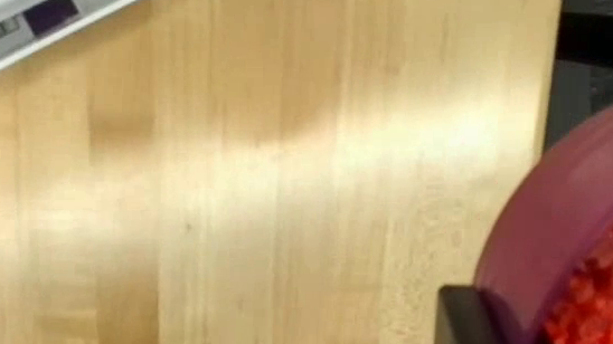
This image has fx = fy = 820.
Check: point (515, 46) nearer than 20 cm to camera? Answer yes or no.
no
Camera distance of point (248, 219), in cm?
36.8 cm
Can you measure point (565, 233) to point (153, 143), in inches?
9.3 in
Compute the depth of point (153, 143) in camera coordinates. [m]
0.353 m
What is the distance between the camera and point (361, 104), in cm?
37.1 cm
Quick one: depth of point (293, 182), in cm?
36.9 cm
